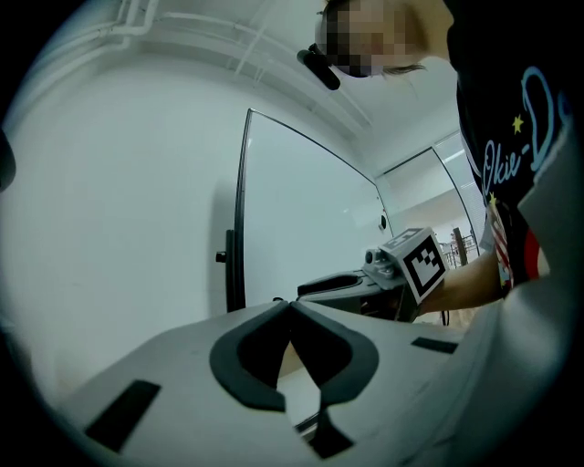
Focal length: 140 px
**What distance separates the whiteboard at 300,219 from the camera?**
~423 mm

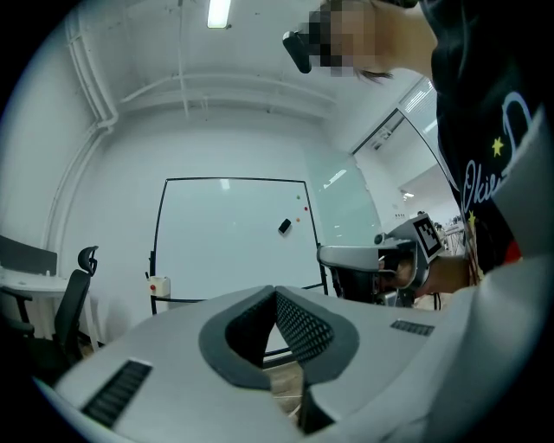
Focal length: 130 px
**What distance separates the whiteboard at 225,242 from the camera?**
~810 mm

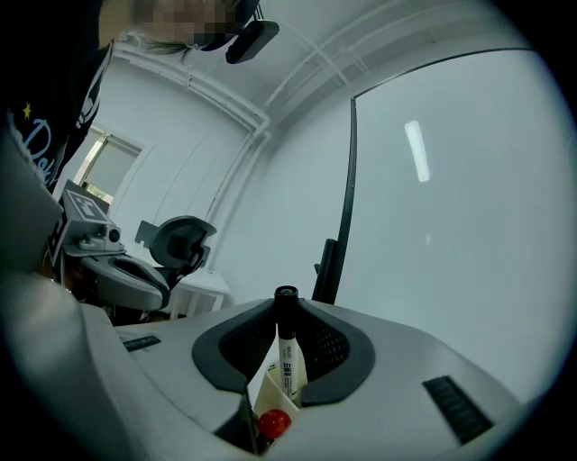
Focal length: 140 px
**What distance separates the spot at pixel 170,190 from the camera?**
~1176 mm

